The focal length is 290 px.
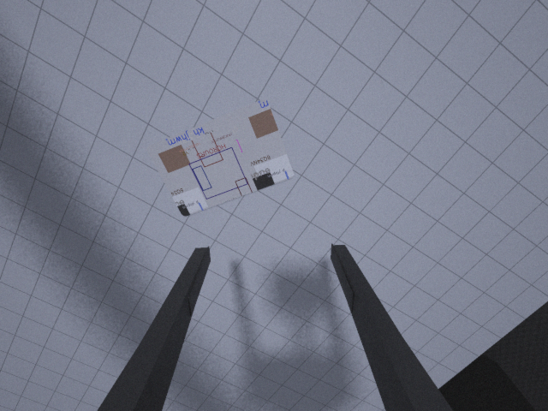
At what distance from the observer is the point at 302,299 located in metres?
0.24

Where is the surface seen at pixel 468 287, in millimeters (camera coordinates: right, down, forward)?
(155, 65, 231)

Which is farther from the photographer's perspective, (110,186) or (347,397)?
(347,397)

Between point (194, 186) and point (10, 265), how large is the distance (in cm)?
16.5

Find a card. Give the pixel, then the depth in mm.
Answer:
[223,158], 193 mm

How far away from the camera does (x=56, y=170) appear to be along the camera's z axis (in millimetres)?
198

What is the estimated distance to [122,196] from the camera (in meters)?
0.20

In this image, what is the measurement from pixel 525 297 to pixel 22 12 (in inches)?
15.65

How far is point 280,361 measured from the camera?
263 millimetres

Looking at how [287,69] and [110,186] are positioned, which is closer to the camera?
[287,69]

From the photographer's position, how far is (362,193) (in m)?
0.20

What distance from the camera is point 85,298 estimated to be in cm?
23.8

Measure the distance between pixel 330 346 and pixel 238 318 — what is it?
8.6 centimetres

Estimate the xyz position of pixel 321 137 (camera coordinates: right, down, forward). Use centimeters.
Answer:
(3.1, -4.4, 18.8)

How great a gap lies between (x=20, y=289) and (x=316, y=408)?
286 millimetres

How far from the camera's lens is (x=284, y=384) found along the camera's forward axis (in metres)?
0.27

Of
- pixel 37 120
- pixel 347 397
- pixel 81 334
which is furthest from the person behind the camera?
pixel 347 397

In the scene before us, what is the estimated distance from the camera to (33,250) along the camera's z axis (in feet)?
0.73
